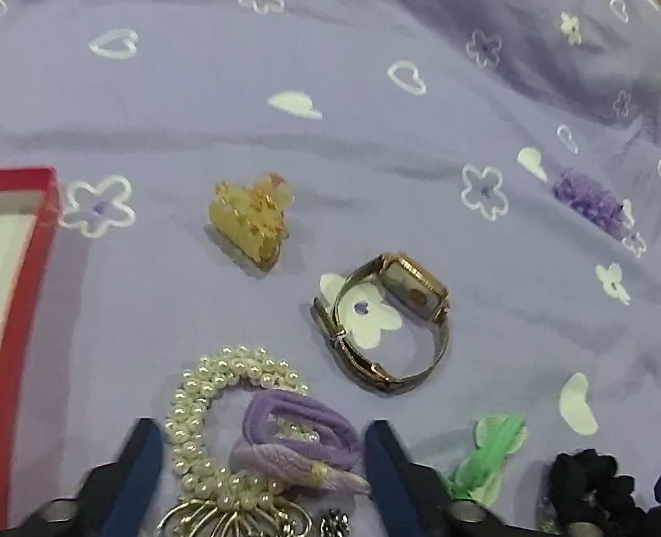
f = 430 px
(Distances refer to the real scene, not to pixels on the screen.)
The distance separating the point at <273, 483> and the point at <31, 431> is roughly 9.2 cm.
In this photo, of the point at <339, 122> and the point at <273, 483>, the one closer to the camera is the point at <273, 483>.
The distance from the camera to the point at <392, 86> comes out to 34.2 cm.
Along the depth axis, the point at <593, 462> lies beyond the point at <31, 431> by 4.2 cm.
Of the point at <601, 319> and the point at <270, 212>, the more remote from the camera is the point at <601, 319>.
